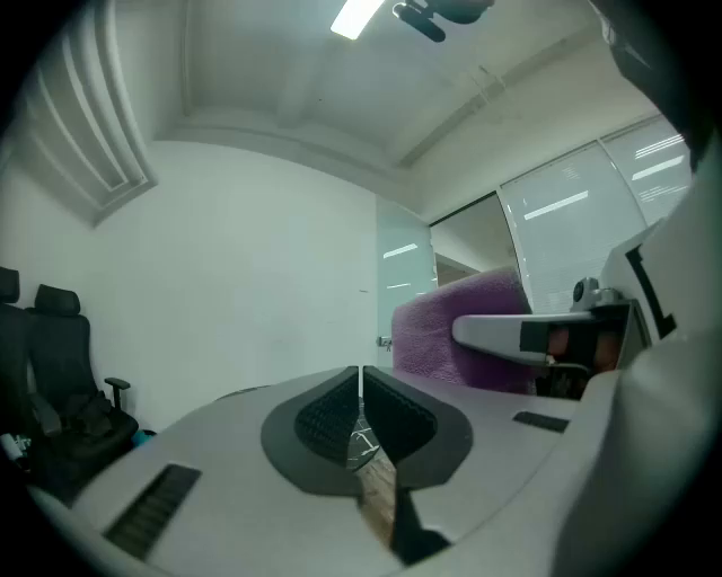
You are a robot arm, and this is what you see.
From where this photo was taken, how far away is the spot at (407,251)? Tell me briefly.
Maybe 5.7 ft.
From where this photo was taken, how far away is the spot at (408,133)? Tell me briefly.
Maybe 6.1 ft.
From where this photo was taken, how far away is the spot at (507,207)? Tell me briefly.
Maybe 4.2 ft.
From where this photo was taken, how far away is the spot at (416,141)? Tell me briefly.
Maybe 6.4 ft.
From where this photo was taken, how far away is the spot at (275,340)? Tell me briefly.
Maybe 3.3 ft.
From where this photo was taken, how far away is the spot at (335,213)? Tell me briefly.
Maybe 4.7 ft.
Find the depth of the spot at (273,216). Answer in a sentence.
The depth is 3.8 ft.
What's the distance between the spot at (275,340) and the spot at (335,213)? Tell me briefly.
About 3.7 ft apart.
